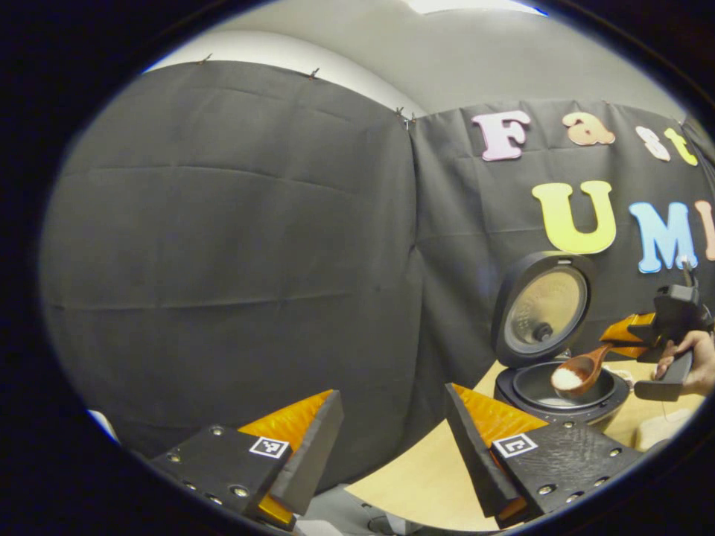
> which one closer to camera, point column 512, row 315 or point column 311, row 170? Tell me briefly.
That's point column 512, row 315.
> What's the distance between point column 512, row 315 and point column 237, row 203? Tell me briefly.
75.6 cm
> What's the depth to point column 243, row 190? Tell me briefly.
Estimated at 61.2 cm.
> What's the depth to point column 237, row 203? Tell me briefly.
Looks like 60.3 cm.
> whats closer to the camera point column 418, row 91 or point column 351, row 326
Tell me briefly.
The nearer one is point column 351, row 326.
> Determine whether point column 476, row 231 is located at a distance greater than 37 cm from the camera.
yep
